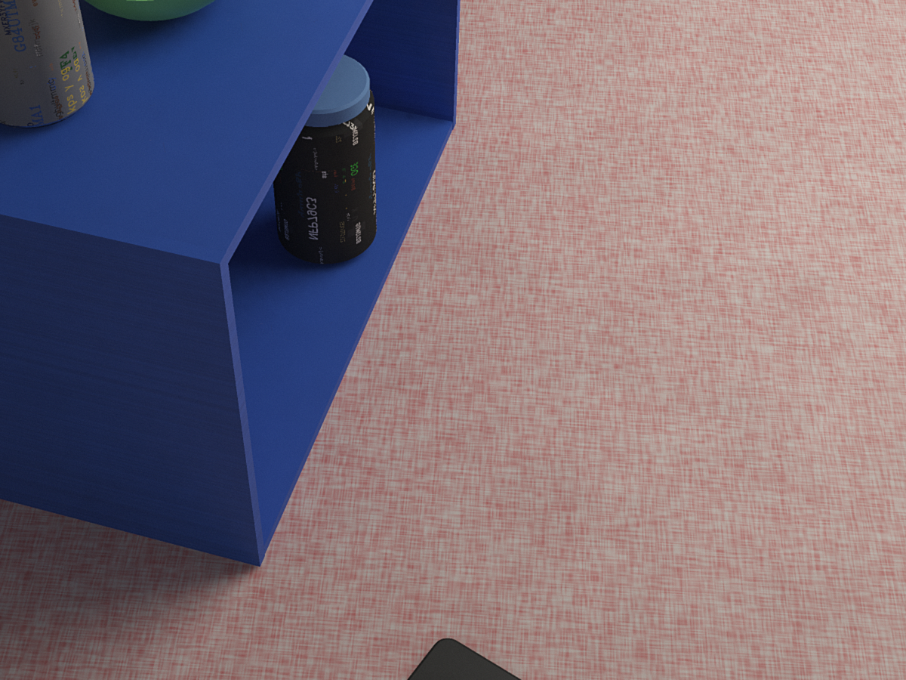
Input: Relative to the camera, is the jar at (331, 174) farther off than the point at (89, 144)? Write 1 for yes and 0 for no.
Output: 1
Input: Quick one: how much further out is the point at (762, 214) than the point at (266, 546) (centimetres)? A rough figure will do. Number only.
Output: 23
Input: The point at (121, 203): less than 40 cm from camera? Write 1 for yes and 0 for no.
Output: 0
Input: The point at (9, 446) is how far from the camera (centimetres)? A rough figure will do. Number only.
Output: 90
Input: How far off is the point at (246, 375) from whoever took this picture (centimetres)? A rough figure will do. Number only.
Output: 102
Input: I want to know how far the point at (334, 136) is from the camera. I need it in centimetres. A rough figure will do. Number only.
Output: 100
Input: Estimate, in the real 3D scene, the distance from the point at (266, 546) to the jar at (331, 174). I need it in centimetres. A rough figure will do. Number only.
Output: 27
